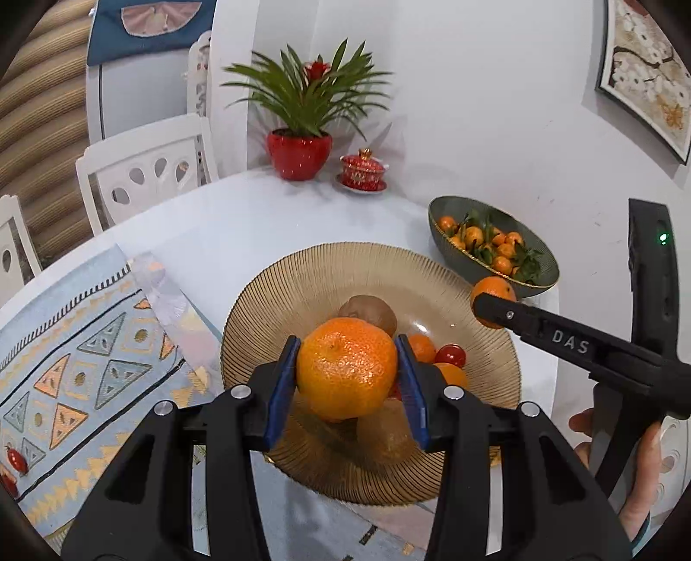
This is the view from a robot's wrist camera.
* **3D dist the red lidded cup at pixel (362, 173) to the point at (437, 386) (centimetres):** 51.6
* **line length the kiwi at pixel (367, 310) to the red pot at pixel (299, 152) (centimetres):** 42.3
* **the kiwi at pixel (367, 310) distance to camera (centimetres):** 25.6
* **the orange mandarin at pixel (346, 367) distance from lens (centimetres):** 9.4
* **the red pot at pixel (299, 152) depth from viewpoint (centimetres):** 52.7
